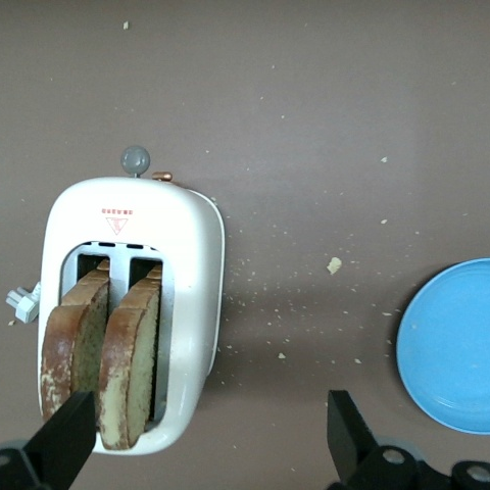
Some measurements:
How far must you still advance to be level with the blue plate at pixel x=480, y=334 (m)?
0.282
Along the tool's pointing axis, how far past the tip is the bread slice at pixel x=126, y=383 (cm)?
7.3
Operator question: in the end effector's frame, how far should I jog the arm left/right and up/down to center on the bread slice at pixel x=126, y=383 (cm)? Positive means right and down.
-5.7, +2.6
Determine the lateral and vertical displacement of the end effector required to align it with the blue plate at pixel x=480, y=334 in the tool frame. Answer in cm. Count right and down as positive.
+28.8, +6.0
